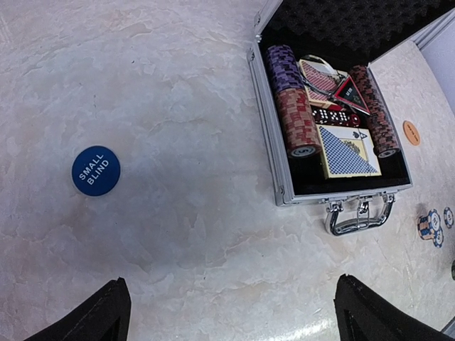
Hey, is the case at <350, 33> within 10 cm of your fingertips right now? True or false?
false
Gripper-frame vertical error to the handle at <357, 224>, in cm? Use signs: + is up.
-8.0
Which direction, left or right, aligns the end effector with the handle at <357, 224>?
right
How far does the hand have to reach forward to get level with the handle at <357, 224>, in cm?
14.0
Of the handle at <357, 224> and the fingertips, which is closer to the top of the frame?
the handle at <357, 224>
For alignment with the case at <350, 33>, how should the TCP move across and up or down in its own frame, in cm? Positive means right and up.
[17.0, 13.3]
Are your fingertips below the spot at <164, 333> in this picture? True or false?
false
